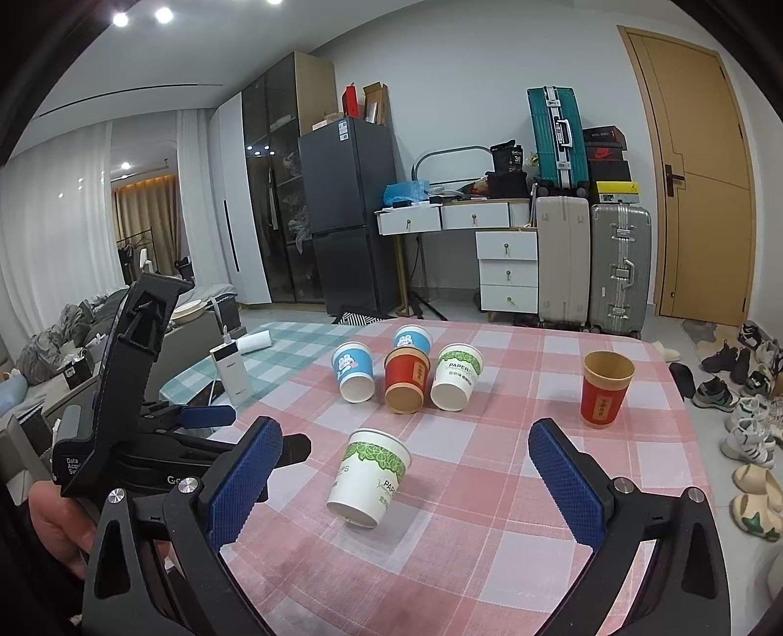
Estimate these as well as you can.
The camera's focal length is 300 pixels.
Quick one: is the red cup located at column 406, row 365 under 14cm wide?
a) Yes
b) No

a) Yes

What's the real length of the red cup located at column 406, row 365, longest dimension?
a) 20.2cm
b) 5.2cm
c) 39.8cm
d) 10.3cm

d) 10.3cm

Checking: how far is the dark refrigerator located at column 346, row 157 from the red cup located at column 406, row 365?
a) 184.0cm
b) 119.3cm
c) 283.7cm
d) 77.3cm

a) 184.0cm

